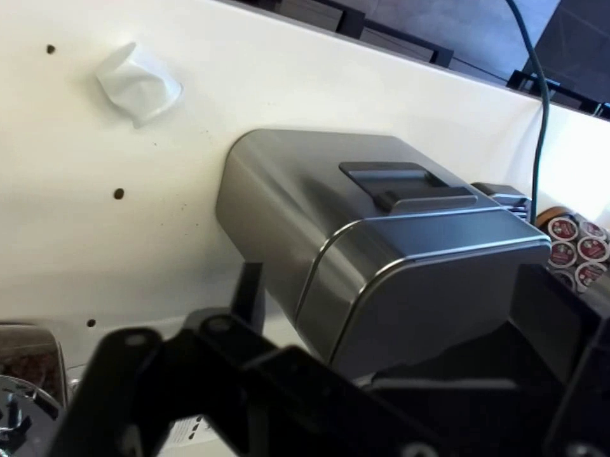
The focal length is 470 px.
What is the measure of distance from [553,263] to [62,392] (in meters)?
0.788

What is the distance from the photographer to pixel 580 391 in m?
0.086

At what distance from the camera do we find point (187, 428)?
0.657 m

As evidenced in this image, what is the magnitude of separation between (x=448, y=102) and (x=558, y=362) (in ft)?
1.600

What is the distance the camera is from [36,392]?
0.330 metres

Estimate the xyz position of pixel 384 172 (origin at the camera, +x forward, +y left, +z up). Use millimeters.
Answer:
(421, -72, 50)

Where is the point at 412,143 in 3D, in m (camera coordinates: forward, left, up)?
(0.580, -0.133, 0.105)

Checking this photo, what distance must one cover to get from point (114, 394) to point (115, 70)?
288 mm

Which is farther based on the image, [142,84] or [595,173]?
[595,173]

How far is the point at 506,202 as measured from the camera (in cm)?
72.5

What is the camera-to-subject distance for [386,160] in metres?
0.453

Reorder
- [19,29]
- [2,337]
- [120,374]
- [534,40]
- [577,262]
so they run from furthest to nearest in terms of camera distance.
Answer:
1. [534,40]
2. [577,262]
3. [2,337]
4. [19,29]
5. [120,374]

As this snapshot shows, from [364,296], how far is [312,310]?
0.054 m

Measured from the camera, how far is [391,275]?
30.4 centimetres

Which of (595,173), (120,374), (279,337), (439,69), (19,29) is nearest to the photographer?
(120,374)

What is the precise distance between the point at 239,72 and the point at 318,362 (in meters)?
0.355

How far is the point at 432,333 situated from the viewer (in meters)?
0.390

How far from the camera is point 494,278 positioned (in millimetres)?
392

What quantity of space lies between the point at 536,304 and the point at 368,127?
402 mm

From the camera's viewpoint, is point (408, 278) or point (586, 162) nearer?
point (408, 278)

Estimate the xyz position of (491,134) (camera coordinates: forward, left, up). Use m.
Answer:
(0.659, -0.262, 0.133)

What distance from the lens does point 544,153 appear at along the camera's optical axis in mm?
767

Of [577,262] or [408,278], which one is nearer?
[408,278]
